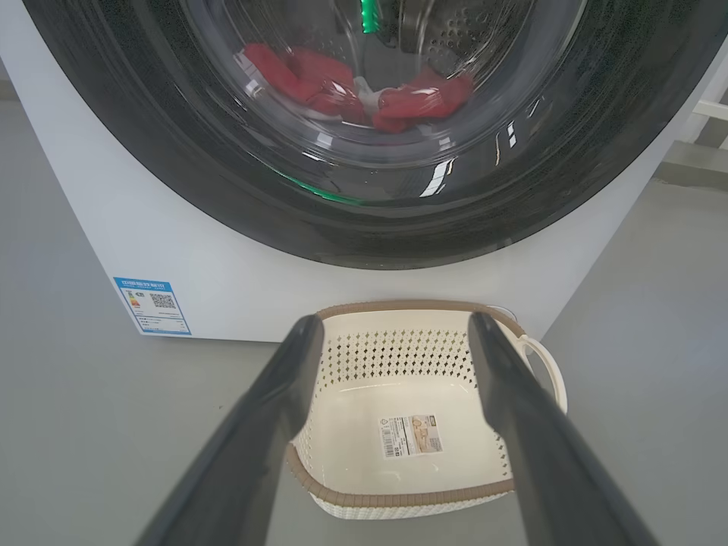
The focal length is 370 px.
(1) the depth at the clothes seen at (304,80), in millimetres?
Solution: 356 millimetres
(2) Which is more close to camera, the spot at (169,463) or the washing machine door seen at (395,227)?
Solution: The washing machine door seen at (395,227)
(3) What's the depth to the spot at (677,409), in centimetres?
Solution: 52.5 centimetres
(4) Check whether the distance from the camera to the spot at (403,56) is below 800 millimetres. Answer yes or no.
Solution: Yes
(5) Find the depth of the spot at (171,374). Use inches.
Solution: 20.8 inches
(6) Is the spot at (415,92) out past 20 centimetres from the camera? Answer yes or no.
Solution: Yes
